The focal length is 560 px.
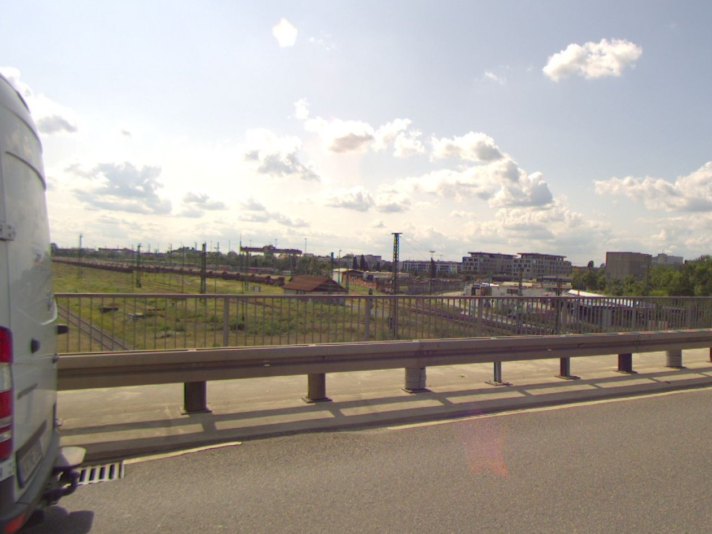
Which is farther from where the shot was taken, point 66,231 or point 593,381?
point 593,381

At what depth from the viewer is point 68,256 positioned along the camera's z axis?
281 cm

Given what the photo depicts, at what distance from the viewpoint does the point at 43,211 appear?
2728 millimetres

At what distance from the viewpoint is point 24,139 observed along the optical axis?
8.96 ft

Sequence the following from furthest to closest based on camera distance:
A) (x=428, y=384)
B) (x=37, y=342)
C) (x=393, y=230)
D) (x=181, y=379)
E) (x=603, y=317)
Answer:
(x=393, y=230) > (x=603, y=317) > (x=428, y=384) > (x=181, y=379) > (x=37, y=342)

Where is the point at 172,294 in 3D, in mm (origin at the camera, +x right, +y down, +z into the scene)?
(-2636, 394, 8581)

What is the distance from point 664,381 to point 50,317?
8.20 meters

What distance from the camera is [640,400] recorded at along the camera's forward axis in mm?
6860

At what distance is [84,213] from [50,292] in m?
0.37

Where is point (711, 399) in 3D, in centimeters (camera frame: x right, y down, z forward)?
(481, 172, 693)

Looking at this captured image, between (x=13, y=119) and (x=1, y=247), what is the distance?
556 millimetres

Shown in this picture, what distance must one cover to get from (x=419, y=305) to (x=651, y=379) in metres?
4.12

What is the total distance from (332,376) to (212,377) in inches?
82.8

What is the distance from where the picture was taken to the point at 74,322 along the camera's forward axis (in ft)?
9.10

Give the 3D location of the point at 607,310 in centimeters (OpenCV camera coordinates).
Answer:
(590, 98, 1237)

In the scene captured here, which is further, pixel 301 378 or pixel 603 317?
pixel 603 317

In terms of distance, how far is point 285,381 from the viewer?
24.2 feet

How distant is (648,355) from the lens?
9852 millimetres

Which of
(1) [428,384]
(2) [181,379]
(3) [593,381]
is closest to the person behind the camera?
(2) [181,379]

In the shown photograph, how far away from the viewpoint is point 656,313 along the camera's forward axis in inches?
517

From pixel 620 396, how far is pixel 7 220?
7046 mm

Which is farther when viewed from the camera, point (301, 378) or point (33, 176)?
point (301, 378)

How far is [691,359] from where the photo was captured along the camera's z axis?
31.5 feet
